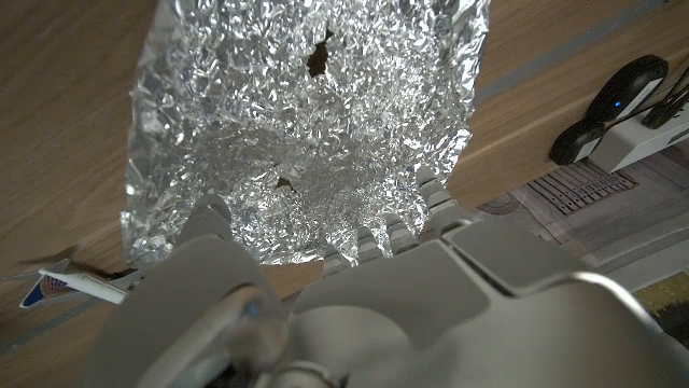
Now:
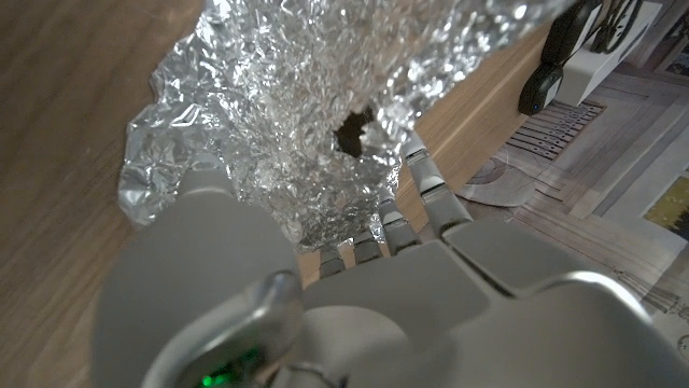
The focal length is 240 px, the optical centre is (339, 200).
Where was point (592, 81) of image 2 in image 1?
[633, 153]
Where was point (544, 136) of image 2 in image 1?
[566, 190]
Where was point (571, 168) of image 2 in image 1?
[580, 228]
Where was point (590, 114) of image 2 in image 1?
[620, 186]
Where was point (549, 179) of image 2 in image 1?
[556, 231]
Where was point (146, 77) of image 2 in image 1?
moved
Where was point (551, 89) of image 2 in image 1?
[587, 146]
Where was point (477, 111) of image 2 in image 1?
[506, 140]
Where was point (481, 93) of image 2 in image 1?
[515, 123]
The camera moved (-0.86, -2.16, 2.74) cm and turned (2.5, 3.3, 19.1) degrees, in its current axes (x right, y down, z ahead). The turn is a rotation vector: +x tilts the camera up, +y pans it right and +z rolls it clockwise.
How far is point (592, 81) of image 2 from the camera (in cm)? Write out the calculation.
Same point in image 1: (633, 153)
Lens distortion: small, but non-square pixels can throw off triangulation
Estimated depth ≈ 39.5 cm
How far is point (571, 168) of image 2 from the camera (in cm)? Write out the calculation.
Same point in image 1: (580, 228)
Lens distortion: small
Corrected for the turn = (580, 228) rotated by (-2.5, -3.3, -19.1) degrees = (551, 163)
Parallax in x = 551 - 571 = -20 px
Pixels from centre = 551 - 339 = 212 px
Depth = (focal length · move right - pixels from centre · move ahead) / parallax = (240 · (-0.86) - 212 · 2.74) / (-20) = (-206.4 - 580.88) / (-20) = -787.28 / (-20) = 39.4 cm
